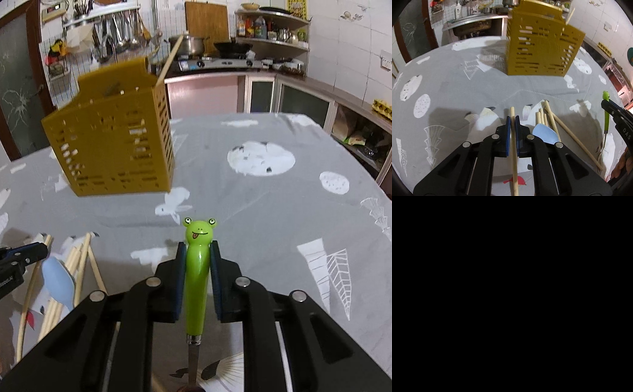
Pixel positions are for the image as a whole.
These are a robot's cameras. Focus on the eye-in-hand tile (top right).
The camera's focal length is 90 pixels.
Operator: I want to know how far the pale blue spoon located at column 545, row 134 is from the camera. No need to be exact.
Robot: ~4 inches
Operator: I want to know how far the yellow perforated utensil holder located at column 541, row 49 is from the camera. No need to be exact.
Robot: ~6 inches
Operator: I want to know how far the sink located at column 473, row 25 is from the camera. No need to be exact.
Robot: ~27 inches
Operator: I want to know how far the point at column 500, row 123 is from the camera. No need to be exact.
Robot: ~5 inches
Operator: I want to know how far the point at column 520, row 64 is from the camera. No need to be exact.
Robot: ~7 inches
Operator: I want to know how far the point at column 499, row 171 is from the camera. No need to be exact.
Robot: ~4 inches
